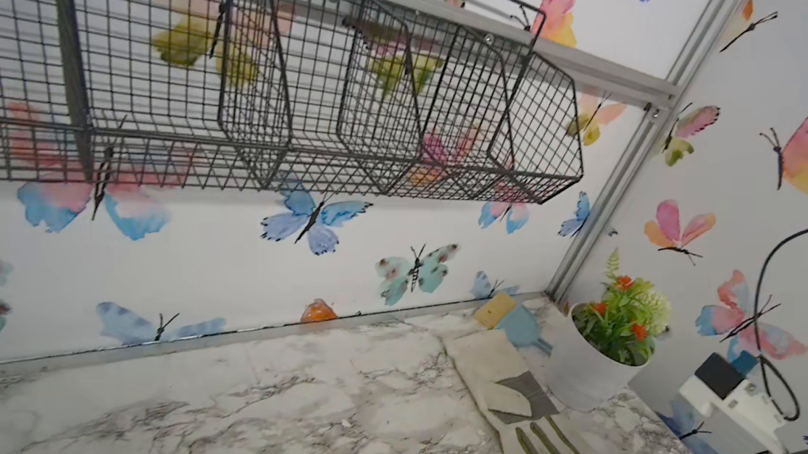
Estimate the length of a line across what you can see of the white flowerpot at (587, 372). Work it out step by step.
True span: about 10.7 cm
Edge pixels: (553, 349), (617, 392)
Span in the image = sqrt((617 - 553)^2 + (392 - 349)^2) = 77 px
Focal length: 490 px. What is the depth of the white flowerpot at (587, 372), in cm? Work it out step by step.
Distance = focal length * true span / span in the image = 490 * 10.7 / 77 = 68.1 cm
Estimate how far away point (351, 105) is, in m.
0.496
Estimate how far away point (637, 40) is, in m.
0.691
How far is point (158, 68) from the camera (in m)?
0.387
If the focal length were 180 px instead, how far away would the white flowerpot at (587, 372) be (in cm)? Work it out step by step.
Distance = focal length * true span / span in the image = 180 * 10.7 / 77 = 25.0 cm
